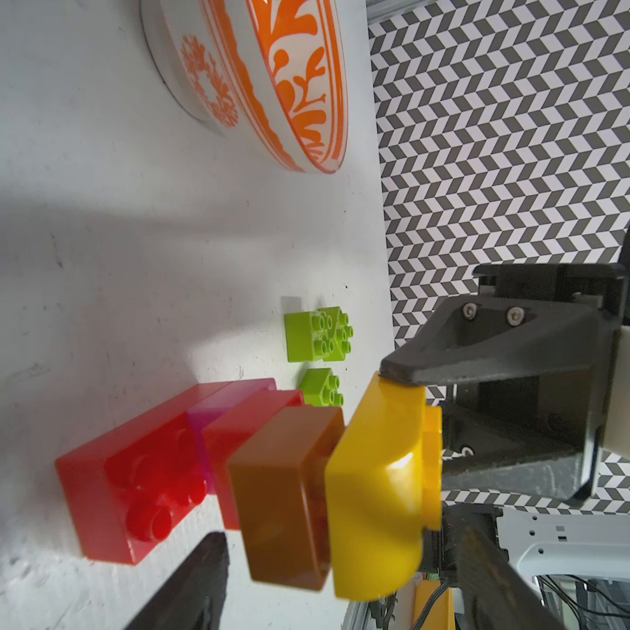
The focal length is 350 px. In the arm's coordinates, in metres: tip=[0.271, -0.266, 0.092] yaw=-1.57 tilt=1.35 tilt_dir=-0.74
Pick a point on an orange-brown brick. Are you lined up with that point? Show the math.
Orange-brown brick: at (282, 490)
Spot straight below the gripper: (177, 529)
Gap right in the picture ≈ -0.021 m (as if seen from straight overhead; perspective puts the point's pixel right of the landing spot)
Gap up in the picture ≈ 0.012 m
Picture right, in the arm's axes = (cos(yaw), sin(yaw)) = (cos(-1.57), sin(-1.57)) = (0.001, -1.000)
Picture up, in the arm's axes = (-sin(yaw), cos(yaw)) = (1.000, 0.001)
Move = gap right × picture right + gap up × picture up = -0.021 × (0.001, -1.000) + 0.012 × (1.000, 0.001) = (0.012, 0.021) m
Target = tip + move = (0.271, -0.266) + (0.012, 0.021) = (0.283, -0.245) m
Distance to move = √(0.012² + 0.021²) = 0.024 m
Lined up (within 0.02 m)? 0.024 ≥ 0.02, so no
